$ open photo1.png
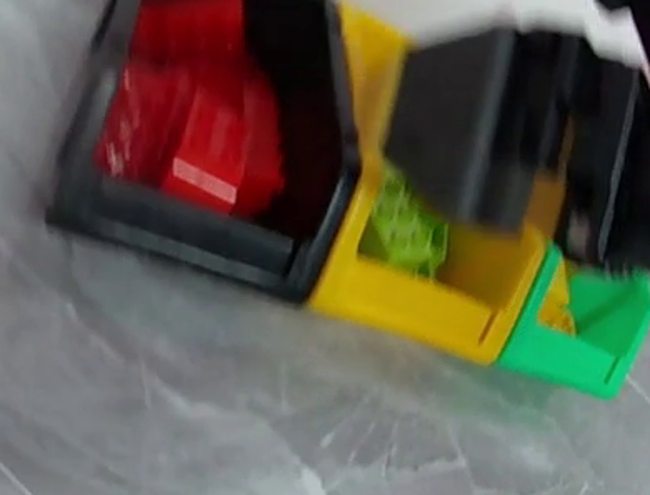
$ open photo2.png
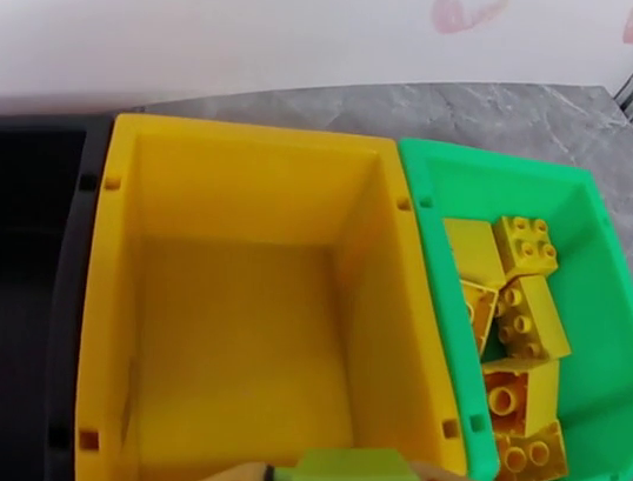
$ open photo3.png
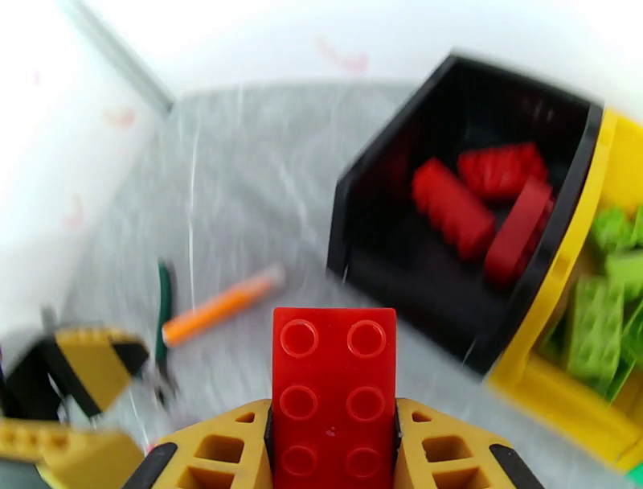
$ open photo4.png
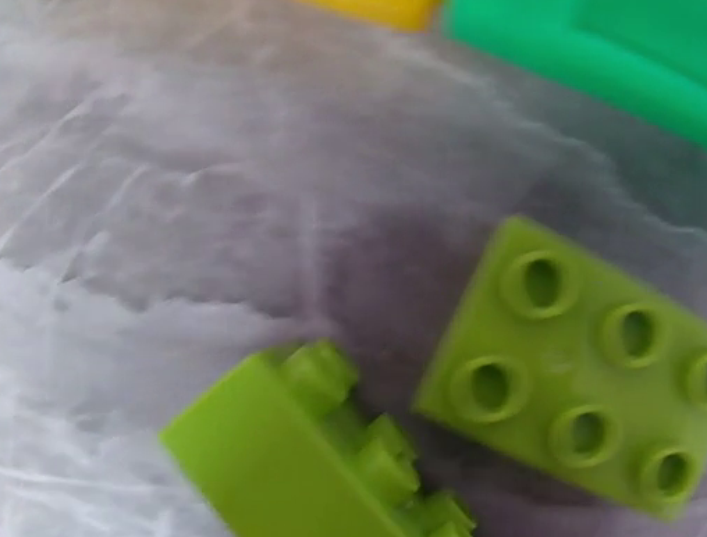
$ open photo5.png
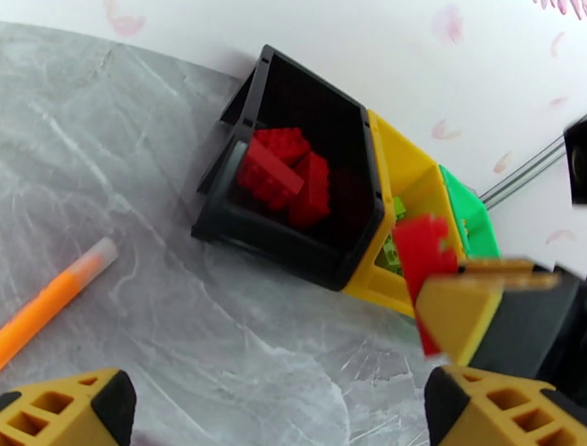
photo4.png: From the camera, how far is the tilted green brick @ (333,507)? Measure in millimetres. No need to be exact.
69 millimetres
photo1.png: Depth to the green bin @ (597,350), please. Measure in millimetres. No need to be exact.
409 millimetres
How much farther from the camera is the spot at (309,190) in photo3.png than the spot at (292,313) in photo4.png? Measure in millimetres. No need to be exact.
197 millimetres
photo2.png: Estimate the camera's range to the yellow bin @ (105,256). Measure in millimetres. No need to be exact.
152 millimetres
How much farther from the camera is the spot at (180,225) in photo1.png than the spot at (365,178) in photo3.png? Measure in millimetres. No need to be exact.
95 millimetres
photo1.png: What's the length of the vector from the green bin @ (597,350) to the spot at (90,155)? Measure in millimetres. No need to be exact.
319 millimetres
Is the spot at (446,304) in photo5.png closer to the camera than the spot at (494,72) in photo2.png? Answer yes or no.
Yes
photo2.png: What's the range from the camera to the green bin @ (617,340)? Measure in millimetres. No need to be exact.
207 millimetres
